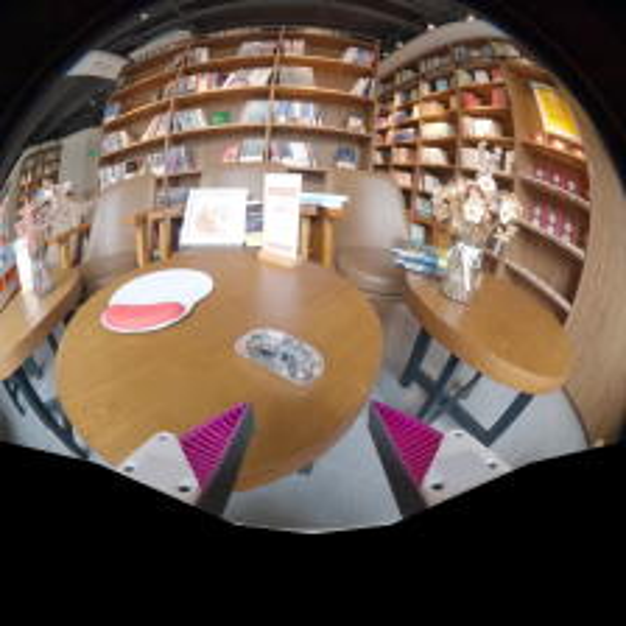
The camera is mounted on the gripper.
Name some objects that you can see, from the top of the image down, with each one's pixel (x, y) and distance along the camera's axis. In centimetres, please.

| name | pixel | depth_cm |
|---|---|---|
| book | [219, 118] | 152.2 |
| book | [356, 124] | 166.6 |
| book | [252, 149] | 163.2 |
| book | [230, 152] | 179.1 |
| book | [345, 157] | 186.4 |
| beige leather chair | [224, 174] | 103.9 |
| white sign stand | [283, 191] | 51.3 |
| beige leather chair | [375, 205] | 117.9 |
| framed picture | [210, 216] | 101.0 |
| glass vase | [465, 258] | 46.0 |
| white and red mouse pad | [157, 300] | 39.4 |

